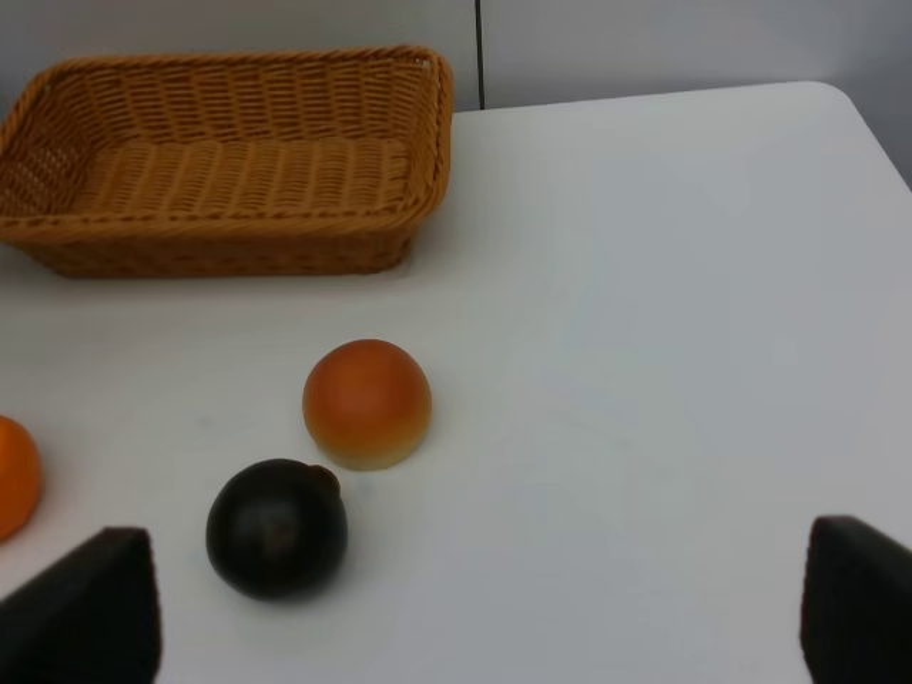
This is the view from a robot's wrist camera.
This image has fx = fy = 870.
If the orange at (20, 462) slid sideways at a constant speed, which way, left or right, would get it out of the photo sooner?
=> left
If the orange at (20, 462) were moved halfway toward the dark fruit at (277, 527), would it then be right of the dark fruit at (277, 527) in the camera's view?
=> no
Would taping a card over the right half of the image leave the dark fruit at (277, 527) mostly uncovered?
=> yes
